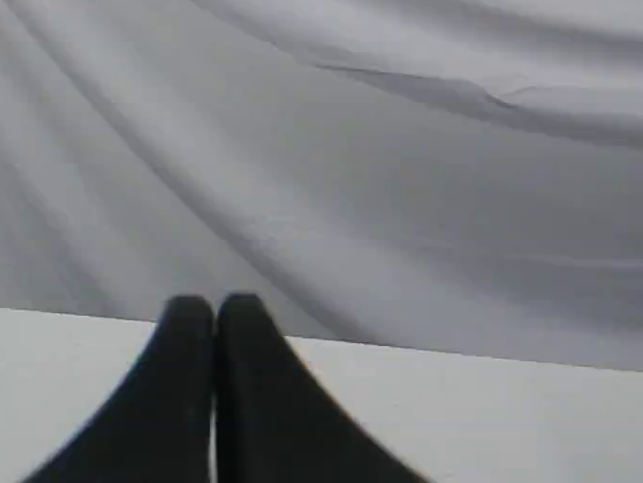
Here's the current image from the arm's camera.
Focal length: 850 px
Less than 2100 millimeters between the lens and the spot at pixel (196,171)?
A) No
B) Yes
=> B
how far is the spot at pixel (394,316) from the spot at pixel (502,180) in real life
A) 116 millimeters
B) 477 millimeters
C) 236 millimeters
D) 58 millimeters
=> C
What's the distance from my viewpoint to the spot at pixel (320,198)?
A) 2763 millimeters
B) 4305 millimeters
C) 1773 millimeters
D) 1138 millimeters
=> D
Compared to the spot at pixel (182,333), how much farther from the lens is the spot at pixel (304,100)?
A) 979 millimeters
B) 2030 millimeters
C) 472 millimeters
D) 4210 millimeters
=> A
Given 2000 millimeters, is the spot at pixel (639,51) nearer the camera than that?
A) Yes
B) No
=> A
